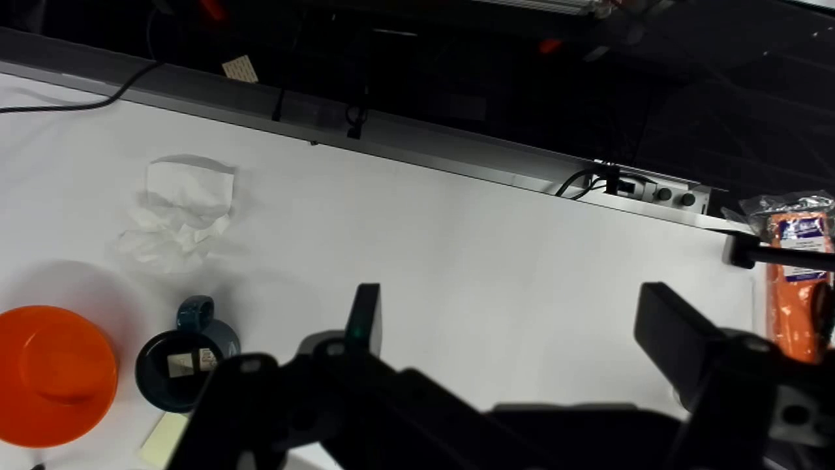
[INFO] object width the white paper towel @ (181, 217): 11.0 cm
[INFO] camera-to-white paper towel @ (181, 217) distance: 64.7 cm
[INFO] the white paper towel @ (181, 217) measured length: 15.6 cm
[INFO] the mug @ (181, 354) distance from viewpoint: 57.3 cm
